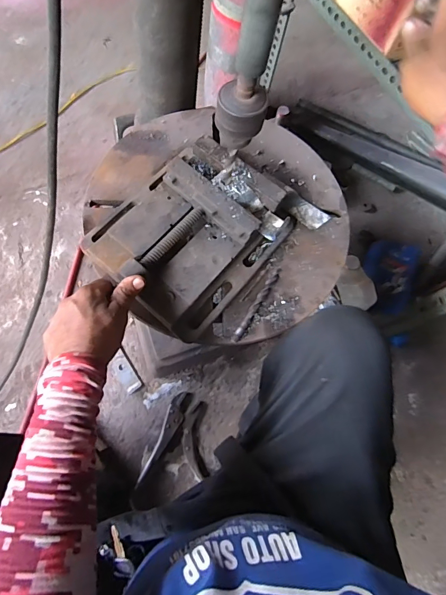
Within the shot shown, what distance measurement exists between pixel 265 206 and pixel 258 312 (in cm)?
14.5

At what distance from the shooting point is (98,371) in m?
0.38

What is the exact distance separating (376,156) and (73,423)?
1089 millimetres

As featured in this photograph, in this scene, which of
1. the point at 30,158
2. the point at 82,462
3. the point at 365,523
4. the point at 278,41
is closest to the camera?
the point at 82,462

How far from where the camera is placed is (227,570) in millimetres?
355

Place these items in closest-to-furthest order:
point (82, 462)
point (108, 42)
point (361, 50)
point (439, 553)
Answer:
point (82, 462)
point (361, 50)
point (439, 553)
point (108, 42)

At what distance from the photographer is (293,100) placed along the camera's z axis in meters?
1.22

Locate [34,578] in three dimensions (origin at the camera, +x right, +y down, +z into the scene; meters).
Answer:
(-0.135, 0.194, 0.298)

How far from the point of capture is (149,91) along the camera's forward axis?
1.927 feet

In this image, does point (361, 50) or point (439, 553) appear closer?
point (361, 50)

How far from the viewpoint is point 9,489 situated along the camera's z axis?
334mm

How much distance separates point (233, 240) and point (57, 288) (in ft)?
1.97

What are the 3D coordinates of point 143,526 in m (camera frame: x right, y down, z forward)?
(-0.090, 0.242, 0.462)

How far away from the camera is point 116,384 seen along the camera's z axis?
0.89m

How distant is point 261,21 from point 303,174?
1.132 feet

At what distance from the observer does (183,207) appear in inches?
20.89

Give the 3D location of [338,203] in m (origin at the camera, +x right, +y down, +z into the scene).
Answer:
(0.177, -0.152, 0.608)

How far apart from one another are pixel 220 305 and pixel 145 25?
0.40m

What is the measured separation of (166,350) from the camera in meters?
0.85

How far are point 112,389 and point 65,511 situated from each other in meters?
0.57

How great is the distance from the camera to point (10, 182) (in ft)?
3.22

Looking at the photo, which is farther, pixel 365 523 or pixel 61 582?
pixel 365 523
